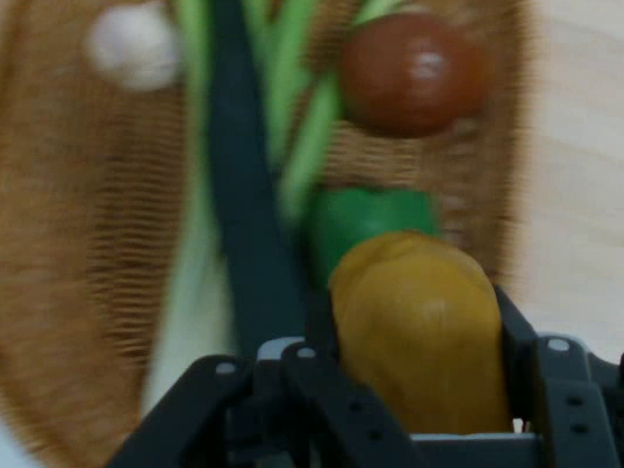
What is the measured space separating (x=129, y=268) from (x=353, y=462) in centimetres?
30.3

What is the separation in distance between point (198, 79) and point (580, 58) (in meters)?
0.228

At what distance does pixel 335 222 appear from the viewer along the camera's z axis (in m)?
0.342

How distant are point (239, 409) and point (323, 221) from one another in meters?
0.213

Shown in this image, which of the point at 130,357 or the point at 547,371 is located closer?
the point at 547,371

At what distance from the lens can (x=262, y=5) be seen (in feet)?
1.303

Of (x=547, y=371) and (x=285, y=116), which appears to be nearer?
(x=547, y=371)

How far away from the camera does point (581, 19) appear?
432 mm

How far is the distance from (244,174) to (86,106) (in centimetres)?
11.6

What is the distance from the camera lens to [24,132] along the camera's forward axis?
0.375m

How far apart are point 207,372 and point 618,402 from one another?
0.083m

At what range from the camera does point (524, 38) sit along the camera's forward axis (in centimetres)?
35.2

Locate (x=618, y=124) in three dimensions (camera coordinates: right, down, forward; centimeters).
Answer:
(17.7, -6.3, 41.8)

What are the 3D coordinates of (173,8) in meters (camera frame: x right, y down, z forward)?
(-0.073, -0.119, 0.374)

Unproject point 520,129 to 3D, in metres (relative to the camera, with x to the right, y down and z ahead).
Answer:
(0.099, -0.050, 0.342)

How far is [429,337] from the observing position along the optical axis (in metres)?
0.158

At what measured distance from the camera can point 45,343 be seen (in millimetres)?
362

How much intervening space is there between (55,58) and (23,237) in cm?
9.9

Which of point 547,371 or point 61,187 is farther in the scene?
point 61,187

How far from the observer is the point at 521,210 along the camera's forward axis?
335 millimetres

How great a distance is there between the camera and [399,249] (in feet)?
0.589
